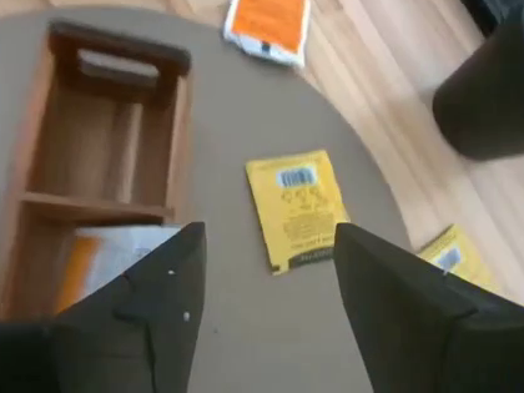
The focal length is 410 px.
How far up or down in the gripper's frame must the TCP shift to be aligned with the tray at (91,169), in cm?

The gripper's vertical error to the tray at (91,169), expressed in its own frame, is 2.4 cm down.

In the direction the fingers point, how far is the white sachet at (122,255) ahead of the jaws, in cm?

Estimated 6.3 cm.

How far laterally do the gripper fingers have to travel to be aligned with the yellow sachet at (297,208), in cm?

It's 2.9 cm to the right.

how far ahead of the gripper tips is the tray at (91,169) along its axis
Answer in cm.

12.0 cm.

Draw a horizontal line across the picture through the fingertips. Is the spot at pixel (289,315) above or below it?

The spot at pixel (289,315) appears below the fingertips in the picture.

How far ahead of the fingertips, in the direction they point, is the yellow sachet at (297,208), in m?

Around 0.146 m forward.

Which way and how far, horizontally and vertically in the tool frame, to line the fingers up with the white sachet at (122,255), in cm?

Go 6.3 cm to the left and 4.5 cm down.

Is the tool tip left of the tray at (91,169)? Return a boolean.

False

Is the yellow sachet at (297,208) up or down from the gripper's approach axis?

Move the gripper down.

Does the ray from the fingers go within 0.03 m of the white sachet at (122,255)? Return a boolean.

False

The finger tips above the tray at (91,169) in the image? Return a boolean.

False.

